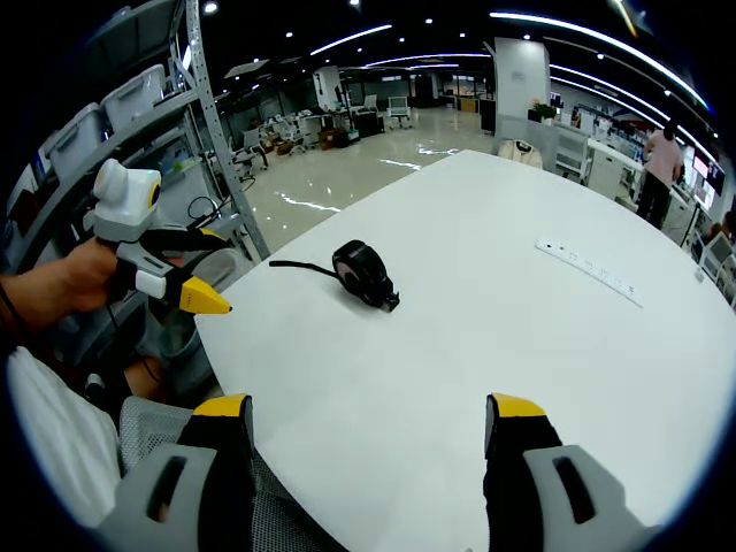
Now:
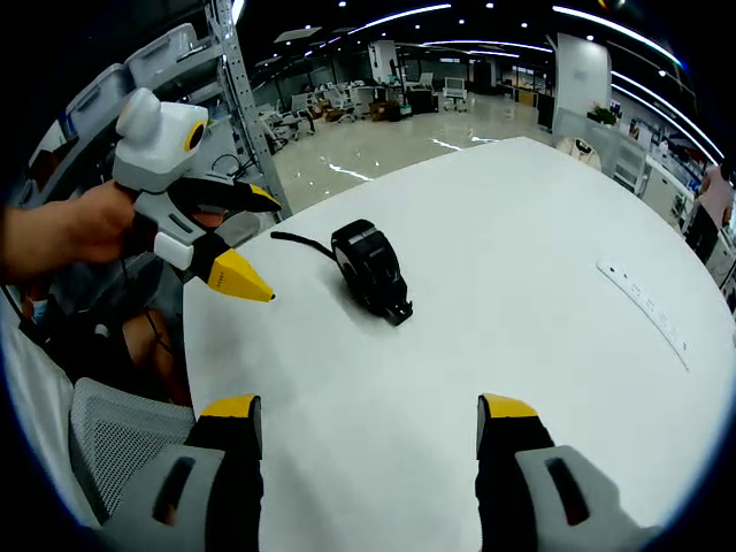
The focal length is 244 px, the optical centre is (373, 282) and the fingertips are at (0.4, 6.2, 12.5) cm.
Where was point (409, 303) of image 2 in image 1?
[396, 294]
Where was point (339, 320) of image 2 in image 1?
[345, 317]
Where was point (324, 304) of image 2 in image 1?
[332, 307]
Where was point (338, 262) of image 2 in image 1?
[338, 274]
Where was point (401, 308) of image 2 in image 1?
[391, 298]
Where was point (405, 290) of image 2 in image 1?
[391, 285]
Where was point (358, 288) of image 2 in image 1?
[358, 289]
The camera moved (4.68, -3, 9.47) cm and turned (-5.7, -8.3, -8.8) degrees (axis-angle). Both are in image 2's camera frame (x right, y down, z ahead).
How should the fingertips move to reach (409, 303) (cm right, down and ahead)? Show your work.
Match in image 1: (396, 294)
Lens distortion: small
Without the rotation = (396, 294) rotated by (5.7, 8.3, 8.8) degrees = (432, 276)
Shift in y = 276 - 303 = -27 px
Pixels from centre = 276 - 282 = -6 px
Depth = (focal length × move down - pixels from centre × move ahead) / shift = (244 × (-3) - (-6) × 9.47) / (-27) = (-732 - (-56.82)) / (-27) = -675.18 / (-27) = 25.0 cm
Right of the camera = (x - centre x) × depth / focal length = (409 - 373) × 25.0 / 244 = 3.7 cm
Down from the camera = (y - centre y) × depth / focal length = (303 - 282) × 25.0 / 244 = 2.2 cm
From the fingertips = (right, down, depth) - fingertips = (3.7, 2.2, 25.0) - (0.4, 6.2, 12.5) = (3.3, -4.0, 12.5) cm
Between the fingers? no
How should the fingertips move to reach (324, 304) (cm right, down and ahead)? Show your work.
Match in image 1: (332, 307)
Lens distortion: small
Without the rotation = (332, 307) rotated by (5.7, 8.3, 8.8) degrees = (366, 279)
Shift in x = 366 - 324 = 42 px
Pixels from centre = 366 - 373 = -7 px
Depth = (focal length × move right - pixels from centre × move ahead) / shift = (244 × 4.68 - (-7) × 9.47) / 42 = (1141.92 - (-66.29)) / 42 = 1208.21 / 42 = 28.8 cm
Right of the camera = (x - centre x) × depth / focal length = (324 - 373) × 28.8 / 244 = -5.8 cm
Down from the camera = (y - centre y) × depth / focal length = (304 - 282) × 28.8 / 244 = 2.6 cm
From the fingertips = (right, down, depth) - fingertips = (-5.8, 2.6, 28.8) - (0.4, 6.2, 12.5) = (-6.2, -3.6, 16.3) cm
Between the fingers? no
